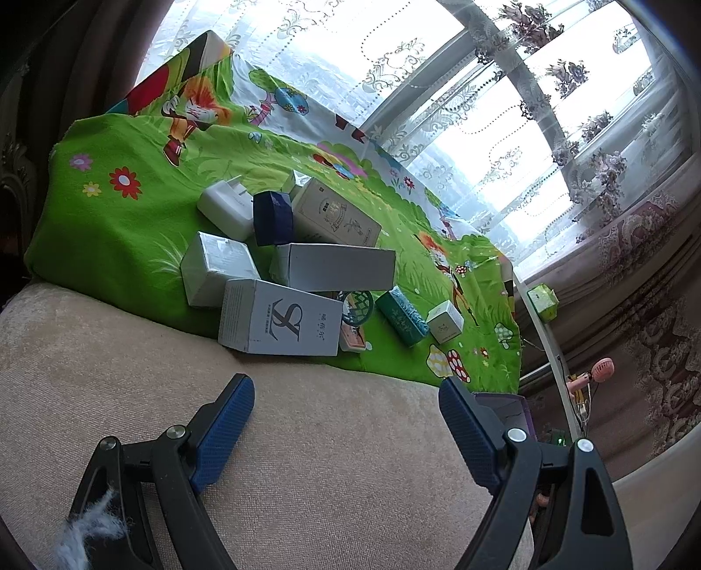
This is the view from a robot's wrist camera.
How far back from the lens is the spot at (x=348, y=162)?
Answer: I'd say 58.4 cm.
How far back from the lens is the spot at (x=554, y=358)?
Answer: I'd say 61.7 cm.
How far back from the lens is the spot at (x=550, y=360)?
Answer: I'd say 62.0 cm.
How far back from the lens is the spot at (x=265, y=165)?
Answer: I'd say 34.4 cm.
